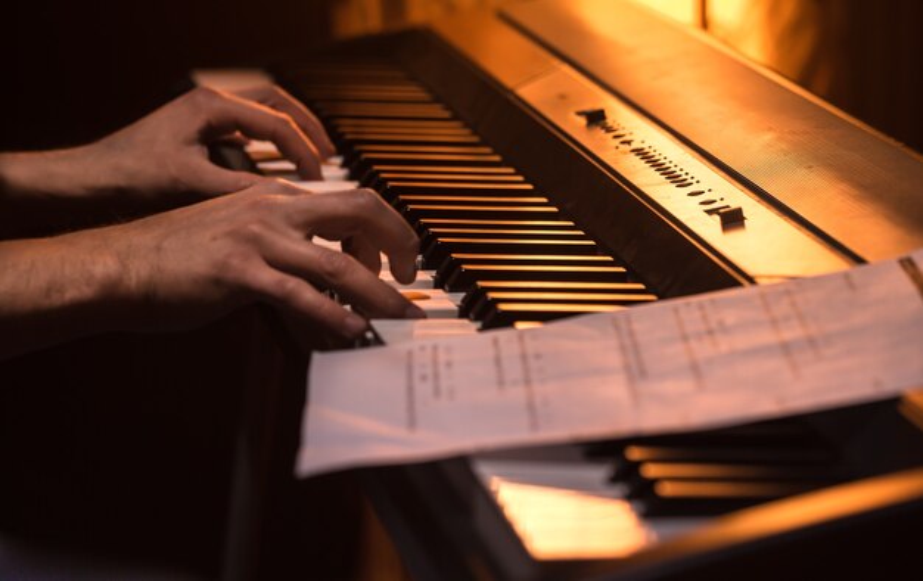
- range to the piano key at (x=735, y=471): 88.6 centimetres
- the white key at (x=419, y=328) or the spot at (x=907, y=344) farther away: the white key at (x=419, y=328)
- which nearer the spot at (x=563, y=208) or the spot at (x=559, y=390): the spot at (x=559, y=390)
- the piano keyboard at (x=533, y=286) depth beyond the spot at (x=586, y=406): 18.9 centimetres
